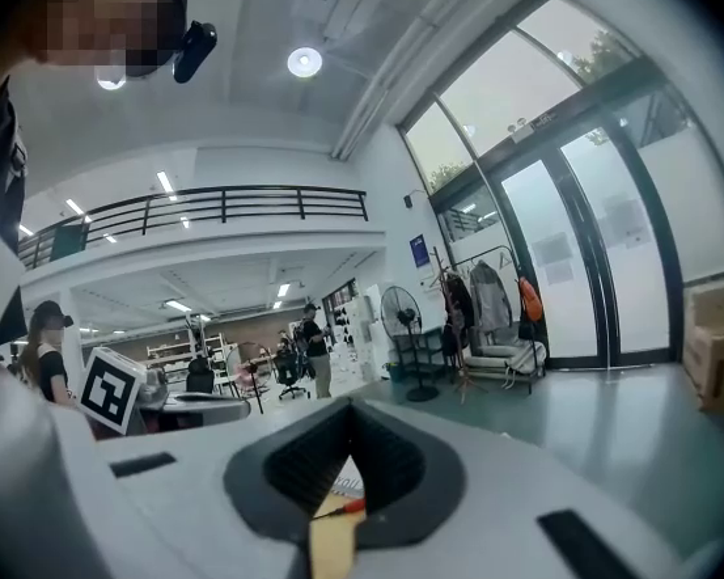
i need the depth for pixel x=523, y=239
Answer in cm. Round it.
Depth: 193 cm.

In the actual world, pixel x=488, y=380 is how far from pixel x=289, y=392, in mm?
Just about 3882 mm.

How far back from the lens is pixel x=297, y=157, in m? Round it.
Close to 3.49 m.

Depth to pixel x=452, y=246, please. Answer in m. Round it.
2.81 m or so.

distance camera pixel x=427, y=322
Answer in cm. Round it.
About 299 cm.

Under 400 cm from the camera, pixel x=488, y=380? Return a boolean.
true

